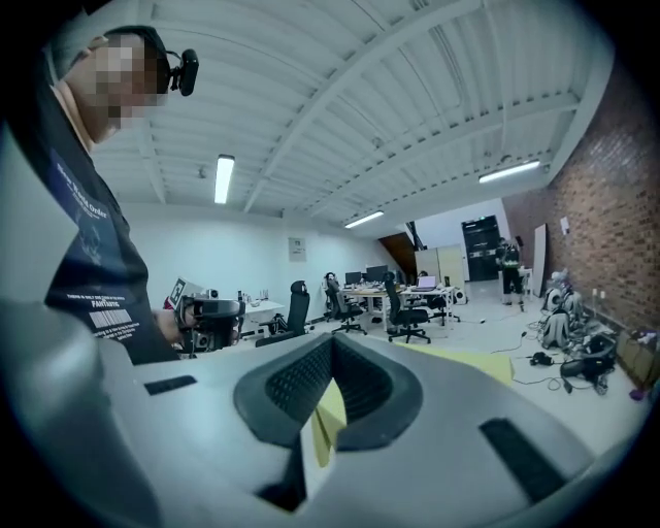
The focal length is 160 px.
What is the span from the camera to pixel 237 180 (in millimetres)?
2385

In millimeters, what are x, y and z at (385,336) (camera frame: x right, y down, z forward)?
(938, 1383, 2518)

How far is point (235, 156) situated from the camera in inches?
71.16

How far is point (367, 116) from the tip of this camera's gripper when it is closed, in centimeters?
222.4

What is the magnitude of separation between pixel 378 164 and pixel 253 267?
3191mm

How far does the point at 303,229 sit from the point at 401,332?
326.2 cm

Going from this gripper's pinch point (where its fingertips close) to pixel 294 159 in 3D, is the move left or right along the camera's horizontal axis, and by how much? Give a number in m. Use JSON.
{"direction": "left", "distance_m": 0.577}

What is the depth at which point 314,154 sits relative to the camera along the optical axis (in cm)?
206.4

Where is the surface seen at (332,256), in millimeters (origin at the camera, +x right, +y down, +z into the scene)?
(9, -78, 4524)

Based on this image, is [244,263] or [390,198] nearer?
[244,263]

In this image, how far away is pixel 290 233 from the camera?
3.771m

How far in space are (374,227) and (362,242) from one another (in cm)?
74.7

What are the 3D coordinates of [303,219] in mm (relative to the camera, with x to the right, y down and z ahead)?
(-768, -1071, 4077)

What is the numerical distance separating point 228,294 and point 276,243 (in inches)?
61.31

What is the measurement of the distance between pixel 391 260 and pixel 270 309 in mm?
5341

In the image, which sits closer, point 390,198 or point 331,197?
point 331,197

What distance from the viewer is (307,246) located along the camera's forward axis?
4.021 meters

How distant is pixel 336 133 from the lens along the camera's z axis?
5.597ft

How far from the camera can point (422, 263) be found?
18.696 feet

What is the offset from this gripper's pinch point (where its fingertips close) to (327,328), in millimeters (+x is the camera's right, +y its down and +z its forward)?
(-102, 1517, 3227)

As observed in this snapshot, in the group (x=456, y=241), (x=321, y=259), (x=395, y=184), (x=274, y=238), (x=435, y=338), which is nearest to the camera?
(x=435, y=338)

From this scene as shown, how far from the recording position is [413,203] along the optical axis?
3.759m

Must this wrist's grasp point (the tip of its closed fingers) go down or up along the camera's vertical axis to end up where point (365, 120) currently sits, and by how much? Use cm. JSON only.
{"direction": "up", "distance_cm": 173.2}

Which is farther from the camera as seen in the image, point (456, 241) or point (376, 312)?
point (456, 241)

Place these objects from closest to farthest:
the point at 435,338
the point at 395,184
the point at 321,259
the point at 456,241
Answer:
the point at 435,338 < the point at 395,184 < the point at 321,259 < the point at 456,241

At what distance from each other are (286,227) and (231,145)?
227.0 centimetres

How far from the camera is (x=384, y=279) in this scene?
2.463 metres
